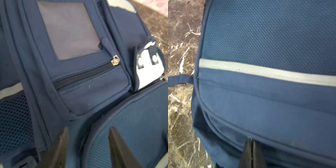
Is the gripper going to be short of the student bag at column 71, row 81 even after moving 1.9 cm in the direction it points? Return a boolean.
Answer: True
which direction should the robot hand go, and how much, to face the student bag at column 71, row 81 straight on
Answer in cm. Leave out the unit. Count right and up as positive.
Answer: (-1.8, 2.0)
